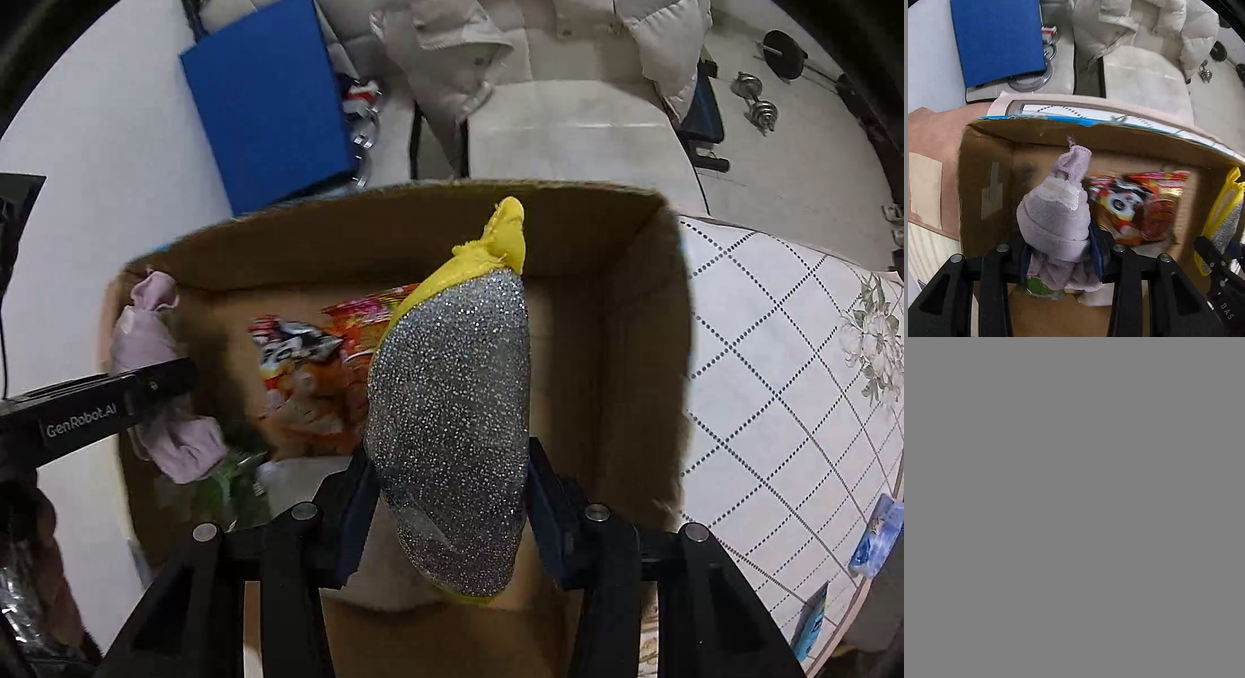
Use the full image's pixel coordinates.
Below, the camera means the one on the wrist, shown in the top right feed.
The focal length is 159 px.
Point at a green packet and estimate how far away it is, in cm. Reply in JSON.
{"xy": [1040, 288], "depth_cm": 16.5}
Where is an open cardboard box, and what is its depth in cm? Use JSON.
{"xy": [985, 160], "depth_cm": 12.8}
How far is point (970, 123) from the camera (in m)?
0.09
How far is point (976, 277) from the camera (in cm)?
6.1
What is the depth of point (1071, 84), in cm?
47.7
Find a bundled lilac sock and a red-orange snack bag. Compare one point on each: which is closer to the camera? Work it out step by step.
Bundled lilac sock: at (1055, 215), depth ≈ 8.0 cm
Red-orange snack bag: at (1138, 202), depth ≈ 14.8 cm
Compare the depths: 8.0 < 14.8
Closer to the camera: bundled lilac sock
